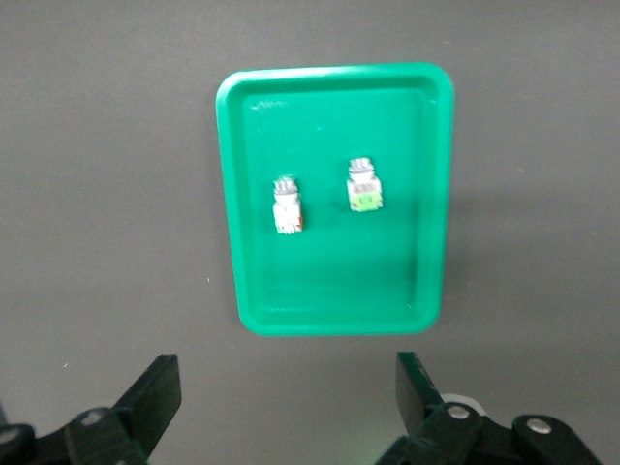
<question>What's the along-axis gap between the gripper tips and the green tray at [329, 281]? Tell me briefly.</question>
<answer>345 millimeters more.</answer>
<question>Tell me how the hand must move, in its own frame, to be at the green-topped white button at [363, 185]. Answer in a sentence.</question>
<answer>Shift 69 millimeters right, 97 millimeters up and 287 millimeters forward.</answer>
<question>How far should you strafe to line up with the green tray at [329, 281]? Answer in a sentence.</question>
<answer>That's 33 millimeters right.</answer>
